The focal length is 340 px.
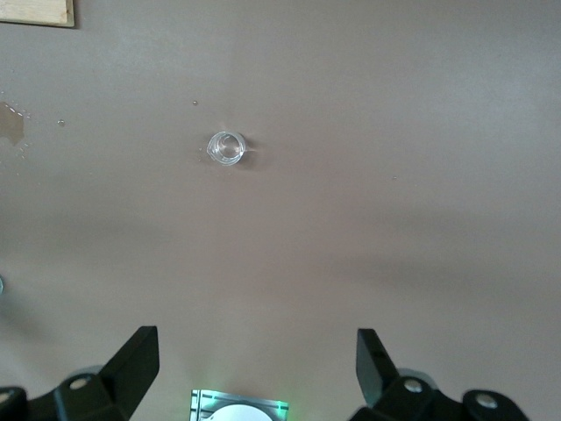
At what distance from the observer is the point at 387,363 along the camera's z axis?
119 millimetres

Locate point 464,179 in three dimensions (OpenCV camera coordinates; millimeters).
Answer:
(292, -53, 543)

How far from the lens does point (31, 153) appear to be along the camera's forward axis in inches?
21.95

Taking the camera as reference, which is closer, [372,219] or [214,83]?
[214,83]

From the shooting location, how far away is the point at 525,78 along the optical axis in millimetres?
498

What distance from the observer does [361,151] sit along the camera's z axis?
1.762 feet

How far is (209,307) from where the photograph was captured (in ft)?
2.054

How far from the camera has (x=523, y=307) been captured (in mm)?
603

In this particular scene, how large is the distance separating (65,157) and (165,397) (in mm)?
504

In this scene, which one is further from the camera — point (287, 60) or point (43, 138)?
point (43, 138)

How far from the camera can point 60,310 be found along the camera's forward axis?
640 mm

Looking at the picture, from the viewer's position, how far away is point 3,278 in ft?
2.050

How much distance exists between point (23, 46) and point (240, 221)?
1.394ft

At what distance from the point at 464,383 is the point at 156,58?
2.618 ft

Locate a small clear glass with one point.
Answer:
(225,148)

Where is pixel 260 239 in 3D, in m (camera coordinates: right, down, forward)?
(-0.038, 0.048, 0.585)

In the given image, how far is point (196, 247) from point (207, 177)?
12.7 centimetres
